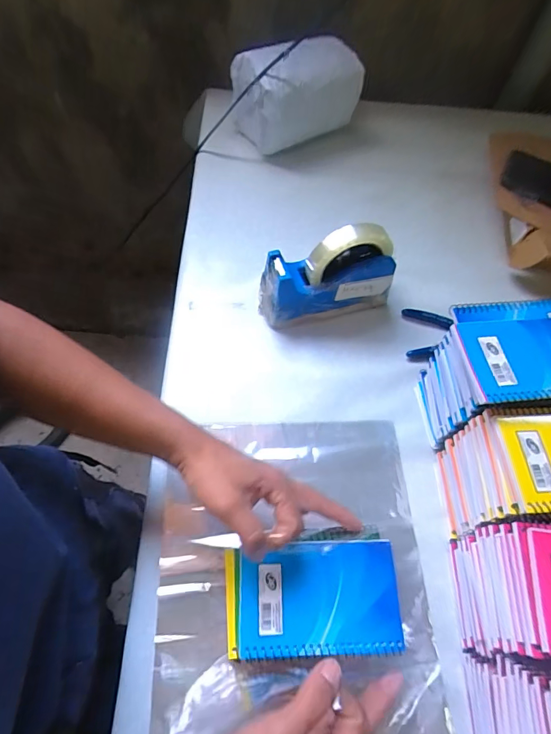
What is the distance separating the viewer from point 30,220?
1.218 metres

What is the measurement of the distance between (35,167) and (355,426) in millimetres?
1067

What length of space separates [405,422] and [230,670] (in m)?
0.298

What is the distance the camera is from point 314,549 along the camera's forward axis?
350 millimetres

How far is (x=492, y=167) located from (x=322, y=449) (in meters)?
0.524

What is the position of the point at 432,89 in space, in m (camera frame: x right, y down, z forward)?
(0.336, -0.597, 0.876)

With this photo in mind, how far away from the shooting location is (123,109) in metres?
0.921

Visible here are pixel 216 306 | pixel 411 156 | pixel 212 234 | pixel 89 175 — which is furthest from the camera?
pixel 89 175

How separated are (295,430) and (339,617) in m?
0.188

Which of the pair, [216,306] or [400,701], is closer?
[400,701]

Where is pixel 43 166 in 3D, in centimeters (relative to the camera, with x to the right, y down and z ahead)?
(-58.1, -50.2, 102.0)

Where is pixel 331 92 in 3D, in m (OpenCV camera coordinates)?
(0.085, -0.412, 0.612)

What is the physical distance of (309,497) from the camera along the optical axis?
0.349m

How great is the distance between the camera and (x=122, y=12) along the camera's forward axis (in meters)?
0.724

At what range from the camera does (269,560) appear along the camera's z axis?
1.128 feet

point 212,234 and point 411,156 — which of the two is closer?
point 212,234

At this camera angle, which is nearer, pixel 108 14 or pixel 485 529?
pixel 485 529

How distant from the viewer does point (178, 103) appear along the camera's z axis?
897 millimetres

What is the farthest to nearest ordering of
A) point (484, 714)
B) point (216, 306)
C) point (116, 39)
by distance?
point (116, 39) > point (216, 306) > point (484, 714)

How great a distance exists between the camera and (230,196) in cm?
63.3

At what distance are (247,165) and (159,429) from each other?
1.658ft

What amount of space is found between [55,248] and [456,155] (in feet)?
3.832

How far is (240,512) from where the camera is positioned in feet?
0.967
